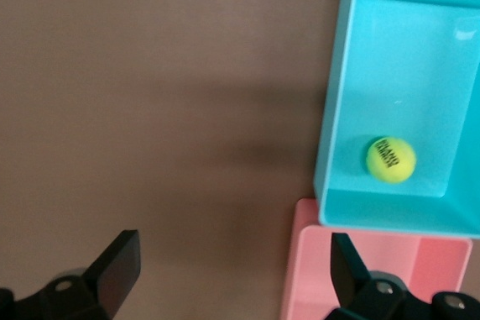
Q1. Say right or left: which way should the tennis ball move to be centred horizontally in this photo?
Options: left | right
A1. left

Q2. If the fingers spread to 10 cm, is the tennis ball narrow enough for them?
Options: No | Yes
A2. Yes

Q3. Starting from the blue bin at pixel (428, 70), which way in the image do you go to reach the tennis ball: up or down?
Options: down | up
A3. down

